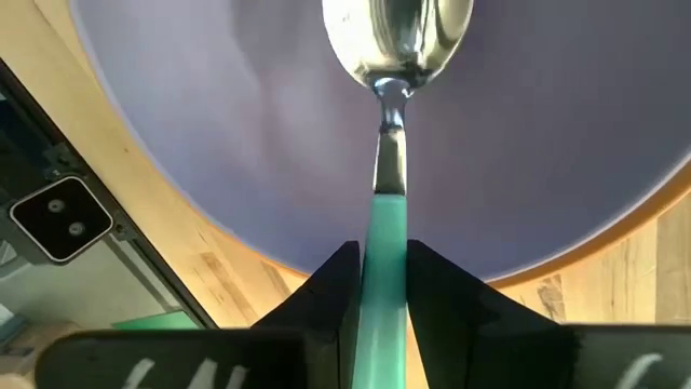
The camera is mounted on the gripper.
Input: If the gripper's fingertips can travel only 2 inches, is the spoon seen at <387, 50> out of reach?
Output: Yes.
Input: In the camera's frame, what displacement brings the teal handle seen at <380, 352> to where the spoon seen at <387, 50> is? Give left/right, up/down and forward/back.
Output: Right: 0.2 inches, up: 3.4 inches, forward: 1.0 inches.
